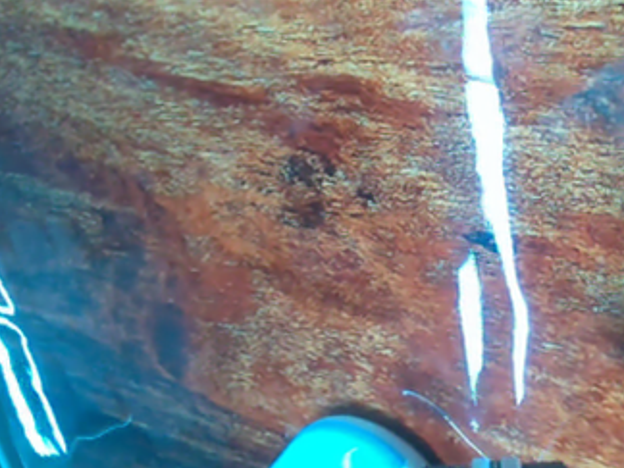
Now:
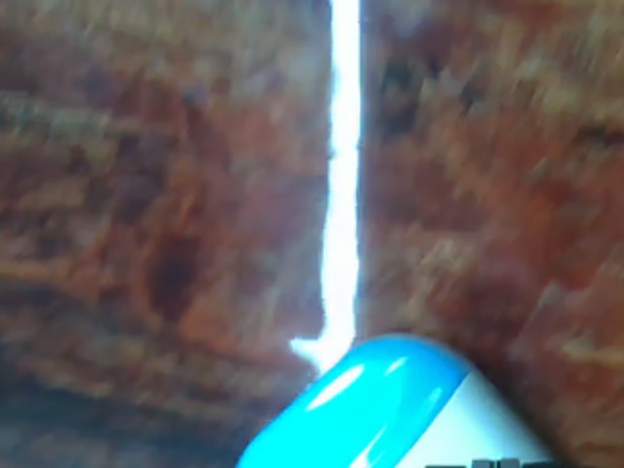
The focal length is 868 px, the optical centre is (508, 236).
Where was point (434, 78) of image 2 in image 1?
[331, 177]
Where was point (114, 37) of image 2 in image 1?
[75, 127]
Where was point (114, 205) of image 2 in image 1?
[112, 273]
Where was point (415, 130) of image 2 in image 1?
[325, 223]
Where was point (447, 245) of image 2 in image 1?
[377, 332]
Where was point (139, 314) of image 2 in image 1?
[153, 366]
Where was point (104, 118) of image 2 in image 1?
[86, 199]
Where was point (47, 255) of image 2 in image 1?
[76, 310]
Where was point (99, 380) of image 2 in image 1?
[139, 417]
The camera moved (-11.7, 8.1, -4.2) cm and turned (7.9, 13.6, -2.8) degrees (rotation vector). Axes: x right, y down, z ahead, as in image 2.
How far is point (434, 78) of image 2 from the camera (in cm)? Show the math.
In image 1: (331, 177)
Lens distortion: small
Without the rotation = (331, 177) rotated by (-7.9, -13.6, 2.8) degrees = (101, 283)
Parallax in x = 101 - 434 = -333 px
Pixels from centre = 101 - 508 = -407 px
Depth = (focal length × move right - pixels from centre × move ahead) / parallax = (868 × (-11.7) - (-407) × (-4.2)) / (-333) = (-10155.6 - 1709.4) / (-333) = -11865 / (-333) = 35.6 cm
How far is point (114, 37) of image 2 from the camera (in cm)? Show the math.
In image 1: (75, 127)
Lens distortion: small
Without the rotation = (75, 127) rotated by (-7.9, -13.6, 2.8) degrees = (-212, 210)
Parallax in x = -212 - 114 = -326 px
Pixels from centre = -212 - 508 = -720 px
Depth = (focal length × move right - pixels from centre × move ahead) / parallax = (868 × (-11.7) - (-720) × (-4.2)) / (-326) = (-10155.6 - 3024) / (-326) = -13179.6 / (-326) = 40.4 cm
